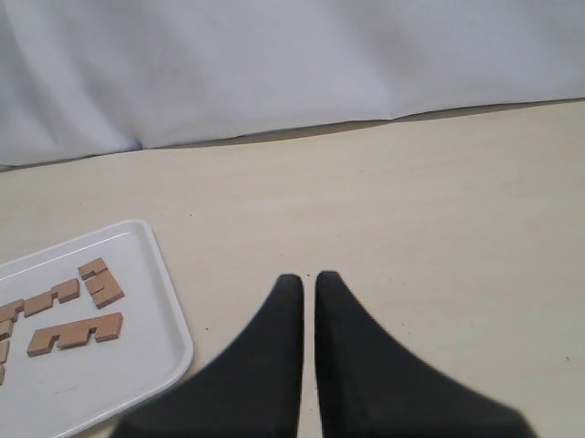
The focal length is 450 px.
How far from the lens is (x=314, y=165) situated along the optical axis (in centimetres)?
60.6

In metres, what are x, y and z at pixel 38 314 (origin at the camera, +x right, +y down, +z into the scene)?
(-0.240, 0.108, 0.432)

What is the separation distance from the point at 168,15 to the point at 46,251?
1.122 ft

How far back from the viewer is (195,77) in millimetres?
653

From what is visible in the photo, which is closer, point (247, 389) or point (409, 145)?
point (247, 389)

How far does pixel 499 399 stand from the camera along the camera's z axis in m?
0.294

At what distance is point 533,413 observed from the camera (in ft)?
0.930

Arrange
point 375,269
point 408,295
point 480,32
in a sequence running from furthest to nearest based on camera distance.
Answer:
point 480,32 > point 375,269 > point 408,295

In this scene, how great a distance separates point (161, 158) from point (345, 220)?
0.348 m

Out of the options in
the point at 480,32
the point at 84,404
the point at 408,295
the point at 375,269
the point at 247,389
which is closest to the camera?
the point at 247,389

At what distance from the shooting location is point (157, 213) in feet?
1.830

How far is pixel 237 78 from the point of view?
2.134 feet

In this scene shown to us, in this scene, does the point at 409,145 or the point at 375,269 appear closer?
the point at 375,269

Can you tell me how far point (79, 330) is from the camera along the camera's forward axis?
15.61 inches

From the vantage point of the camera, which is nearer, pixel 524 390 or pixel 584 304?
pixel 524 390

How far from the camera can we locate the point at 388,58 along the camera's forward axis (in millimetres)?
634

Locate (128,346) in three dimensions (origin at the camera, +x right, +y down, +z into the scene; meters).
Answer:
(-0.136, 0.122, 0.379)

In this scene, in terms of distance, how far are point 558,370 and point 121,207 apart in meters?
0.499

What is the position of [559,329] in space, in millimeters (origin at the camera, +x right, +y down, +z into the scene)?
(196, 94, 332)

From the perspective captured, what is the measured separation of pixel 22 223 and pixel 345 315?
0.614 metres

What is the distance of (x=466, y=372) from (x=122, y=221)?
403 mm

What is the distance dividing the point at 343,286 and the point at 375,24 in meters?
0.574

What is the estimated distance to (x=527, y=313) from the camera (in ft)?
1.144
